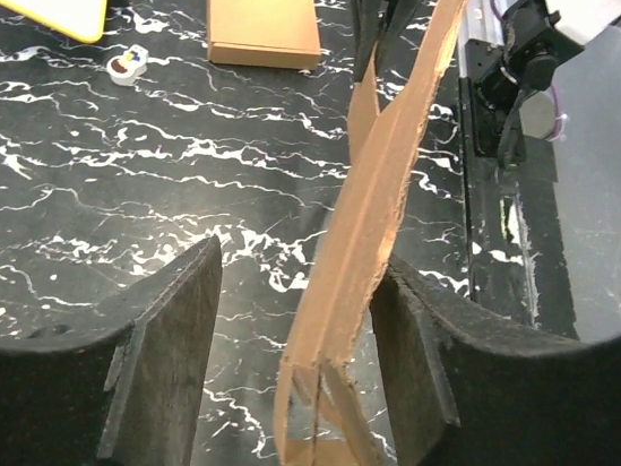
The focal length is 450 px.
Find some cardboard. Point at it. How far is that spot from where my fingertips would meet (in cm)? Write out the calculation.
Where the fingertips would meet: pixel (291, 254), depth ≈ 14.9 cm
Cardboard: pixel (261, 8), depth ≈ 55.2 cm
Forward = object depth − fingertip depth = 55.2 − 14.9 = 40.3 cm
Right of the fingertips ≈ -4.2 cm
Down from the fingertips ≈ -25.5 cm
Total distance = √(forward² + right² + down²) = √(40.3² + (-4.2)² + (-25.5)²) = 47.9 cm
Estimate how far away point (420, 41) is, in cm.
63.0
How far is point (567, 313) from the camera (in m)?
0.487
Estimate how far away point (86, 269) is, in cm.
41.0
